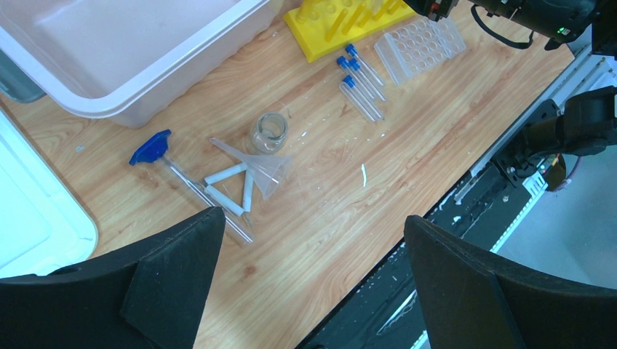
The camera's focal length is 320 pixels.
With y measured upward from the image's bottom edge, is the y of the white lid at [48, 228] less than the y of the funnel at [268, 166]? Answer: Yes
To shrink the gap between the white lid at [48, 228] and the funnel at [268, 166], which way in the picture should the white lid at [48, 228] be slid, left or right? Answer: Right
If this photo were rotated 180 degrees, would the funnel at [268, 166] end up to the left or right of the white lid at [48, 228]? Answer: Left
